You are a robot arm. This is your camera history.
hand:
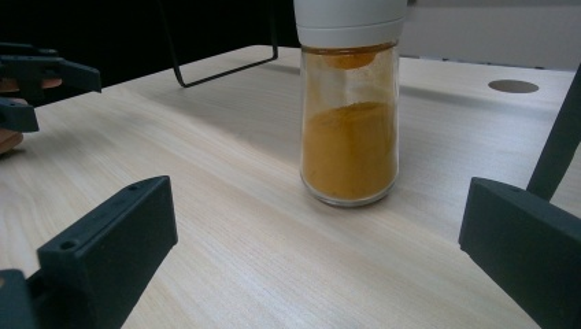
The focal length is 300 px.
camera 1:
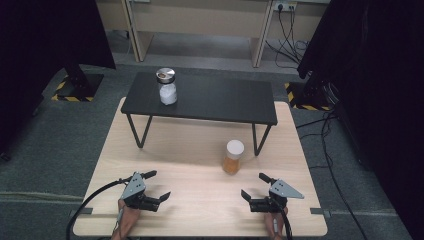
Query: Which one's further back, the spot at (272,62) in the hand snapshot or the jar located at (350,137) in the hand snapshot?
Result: the spot at (272,62) in the hand snapshot
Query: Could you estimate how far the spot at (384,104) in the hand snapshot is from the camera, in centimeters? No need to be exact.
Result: 22cm
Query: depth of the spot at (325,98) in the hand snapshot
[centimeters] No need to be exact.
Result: 22cm
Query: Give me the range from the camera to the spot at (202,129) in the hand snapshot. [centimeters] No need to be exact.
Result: 42cm
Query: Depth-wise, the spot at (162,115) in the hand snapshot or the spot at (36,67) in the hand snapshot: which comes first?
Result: the spot at (36,67) in the hand snapshot
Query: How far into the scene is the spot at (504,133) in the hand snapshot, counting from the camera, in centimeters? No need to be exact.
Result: 34cm
